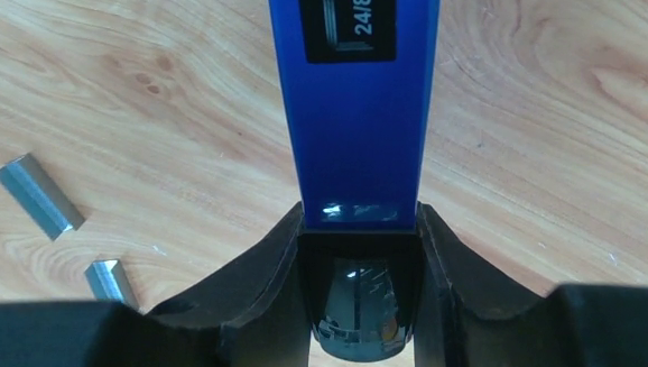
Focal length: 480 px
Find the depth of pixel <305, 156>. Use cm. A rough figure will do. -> Its depth is about 10 centimetres.
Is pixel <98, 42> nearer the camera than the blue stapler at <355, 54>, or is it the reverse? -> Should be the blue stapler at <355, 54>.
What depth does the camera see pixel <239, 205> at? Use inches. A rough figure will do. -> Estimated at 8 inches.
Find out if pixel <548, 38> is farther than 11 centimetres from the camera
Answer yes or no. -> Yes
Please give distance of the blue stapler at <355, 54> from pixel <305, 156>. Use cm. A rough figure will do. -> ~3 centimetres
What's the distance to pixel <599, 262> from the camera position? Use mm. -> The depth is 207 millimetres.
